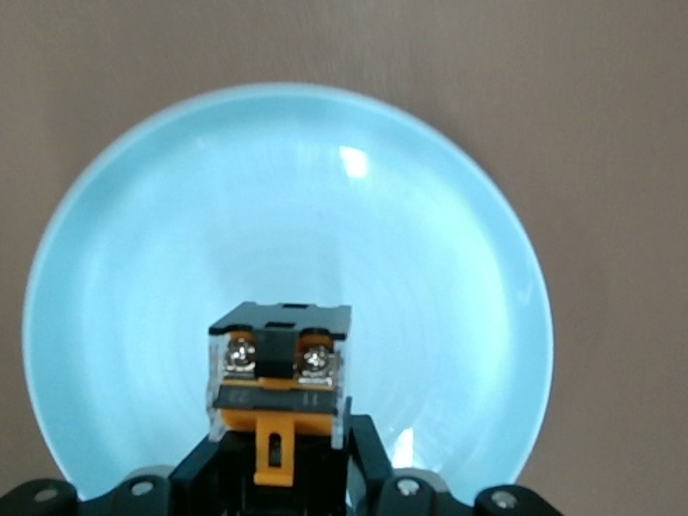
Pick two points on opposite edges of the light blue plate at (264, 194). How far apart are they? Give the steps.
True span ≈ 17.8 cm
Edge pixels: (28, 289), (545, 294)
Apparent span = √((545 - 28)² + (294 - 289)²) = 517 px
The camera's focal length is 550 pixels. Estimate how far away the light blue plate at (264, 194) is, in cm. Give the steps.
Distance = focal length × true span / apparent span = 550 × 17.8 / 517 = 18.9 cm
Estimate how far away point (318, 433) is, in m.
0.12
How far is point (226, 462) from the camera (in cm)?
13.0
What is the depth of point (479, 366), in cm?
20.0
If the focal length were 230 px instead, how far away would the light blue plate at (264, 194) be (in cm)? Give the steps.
Distance = focal length × true span / apparent span = 230 × 17.8 / 517 = 7.9 cm
